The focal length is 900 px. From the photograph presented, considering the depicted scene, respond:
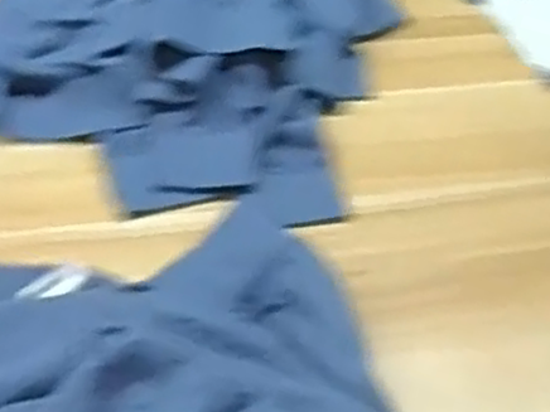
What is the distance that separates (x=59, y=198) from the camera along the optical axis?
72.5cm

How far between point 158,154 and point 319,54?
175 millimetres

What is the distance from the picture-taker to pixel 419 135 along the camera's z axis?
783 millimetres

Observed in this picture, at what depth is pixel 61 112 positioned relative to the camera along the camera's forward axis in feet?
2.537

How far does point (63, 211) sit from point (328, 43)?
0.279 metres

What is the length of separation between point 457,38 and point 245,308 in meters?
0.402

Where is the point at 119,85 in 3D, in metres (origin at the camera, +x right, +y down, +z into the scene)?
(-0.133, -0.105, 0.772)

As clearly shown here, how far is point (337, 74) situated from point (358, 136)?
6.9 cm

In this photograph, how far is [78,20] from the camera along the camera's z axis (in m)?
0.808

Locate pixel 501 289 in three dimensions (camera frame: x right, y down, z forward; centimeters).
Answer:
(17.4, 6.3, 68.8)

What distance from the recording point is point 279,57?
791mm

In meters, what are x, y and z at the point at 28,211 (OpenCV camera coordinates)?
(-0.191, 0.002, 0.714)

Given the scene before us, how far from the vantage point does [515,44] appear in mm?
875

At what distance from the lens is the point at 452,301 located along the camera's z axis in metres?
0.681

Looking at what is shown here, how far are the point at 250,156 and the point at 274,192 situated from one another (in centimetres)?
4.2

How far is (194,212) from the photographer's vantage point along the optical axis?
0.704 metres

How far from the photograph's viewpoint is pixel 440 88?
2.695 feet
